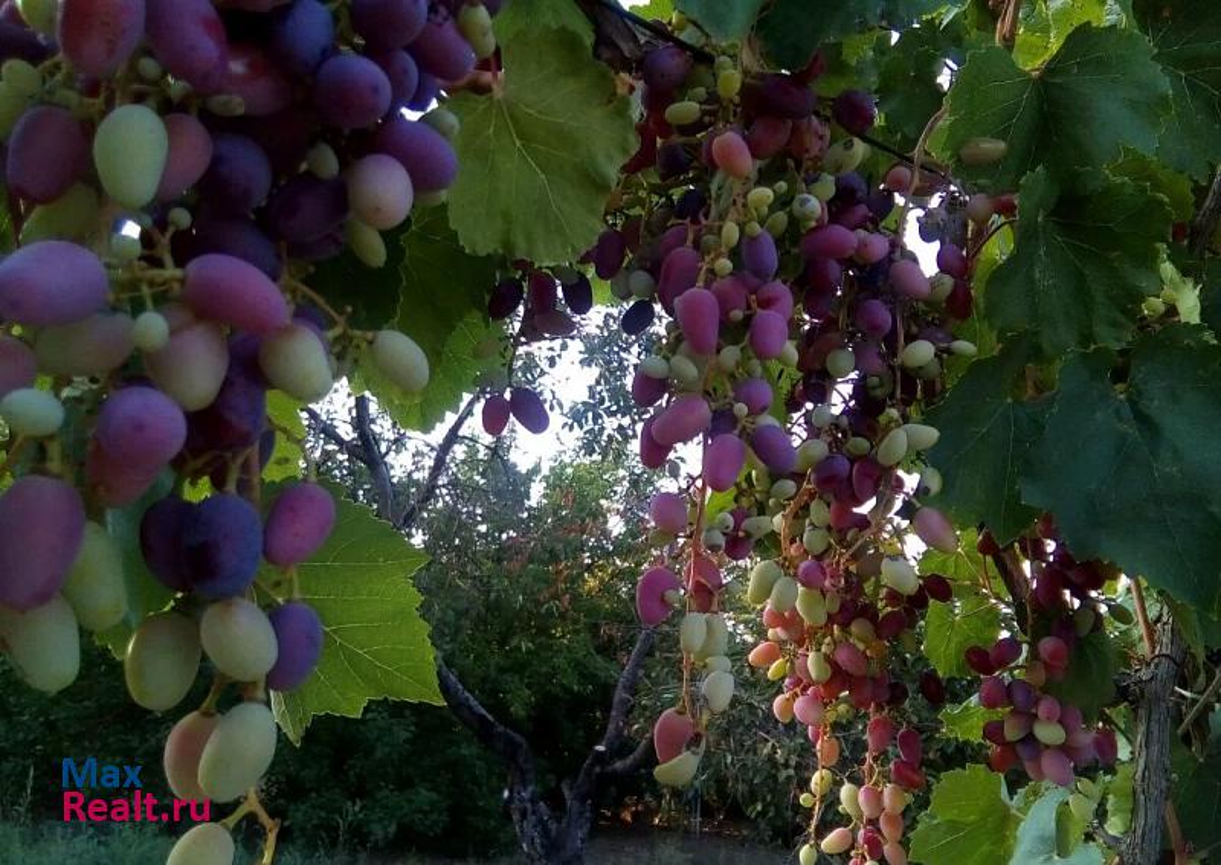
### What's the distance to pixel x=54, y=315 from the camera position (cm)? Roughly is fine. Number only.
37

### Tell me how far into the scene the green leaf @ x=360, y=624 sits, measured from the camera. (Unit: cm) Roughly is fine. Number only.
61

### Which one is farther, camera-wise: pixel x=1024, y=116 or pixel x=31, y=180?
pixel x=1024, y=116

